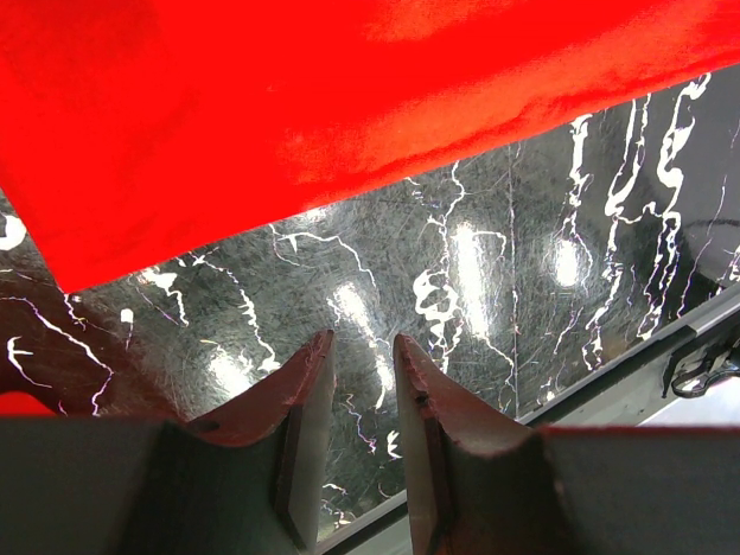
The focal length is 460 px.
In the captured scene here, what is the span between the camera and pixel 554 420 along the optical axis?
41.2cm

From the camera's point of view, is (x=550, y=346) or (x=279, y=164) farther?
(x=550, y=346)

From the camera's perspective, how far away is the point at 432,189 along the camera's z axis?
0.686ft

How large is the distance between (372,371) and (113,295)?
0.464ft

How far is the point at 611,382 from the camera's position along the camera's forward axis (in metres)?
0.42

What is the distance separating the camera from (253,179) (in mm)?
163

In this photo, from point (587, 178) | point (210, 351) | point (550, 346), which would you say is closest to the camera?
point (210, 351)

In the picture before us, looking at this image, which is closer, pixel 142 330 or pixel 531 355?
pixel 142 330

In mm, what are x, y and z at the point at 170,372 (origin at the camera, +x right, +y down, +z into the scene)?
(-88, 42, 202)

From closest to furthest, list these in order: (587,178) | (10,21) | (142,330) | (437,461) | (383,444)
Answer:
(437,461), (10,21), (142,330), (587,178), (383,444)

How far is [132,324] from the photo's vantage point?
18.1 cm

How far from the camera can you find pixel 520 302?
0.29m

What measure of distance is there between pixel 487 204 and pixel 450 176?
32mm

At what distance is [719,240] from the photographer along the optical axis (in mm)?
360

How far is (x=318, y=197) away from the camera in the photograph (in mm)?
177

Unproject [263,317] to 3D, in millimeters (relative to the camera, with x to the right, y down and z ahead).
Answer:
(-48, 18, 207)

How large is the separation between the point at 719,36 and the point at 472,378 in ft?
0.76

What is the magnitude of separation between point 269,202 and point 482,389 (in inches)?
8.79

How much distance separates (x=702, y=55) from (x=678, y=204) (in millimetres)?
108

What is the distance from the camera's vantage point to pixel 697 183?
302 mm

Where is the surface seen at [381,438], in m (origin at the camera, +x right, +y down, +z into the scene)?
(0.007, 0.106, 0.304)

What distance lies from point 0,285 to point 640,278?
1.226 ft

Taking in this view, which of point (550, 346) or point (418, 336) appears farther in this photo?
point (550, 346)
